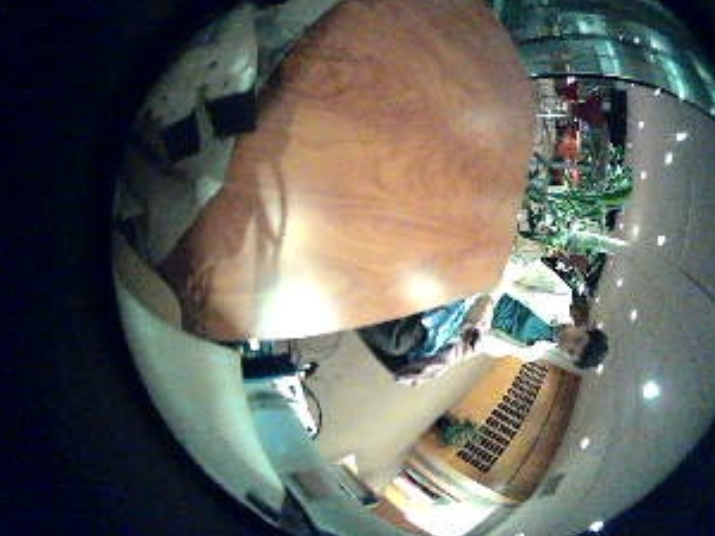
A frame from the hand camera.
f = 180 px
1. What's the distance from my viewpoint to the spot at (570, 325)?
The camera is 0.393 m from the spot at (570, 325).
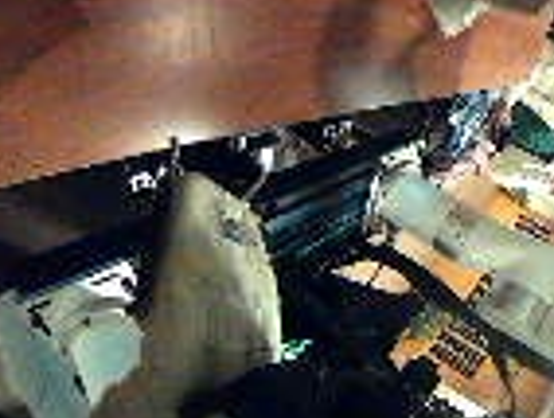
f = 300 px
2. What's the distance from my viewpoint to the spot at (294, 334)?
The camera is 0.454 m from the spot at (294, 334).
